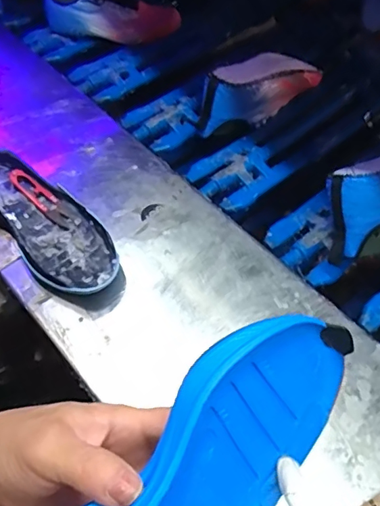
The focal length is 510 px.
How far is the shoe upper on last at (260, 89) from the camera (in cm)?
71.5
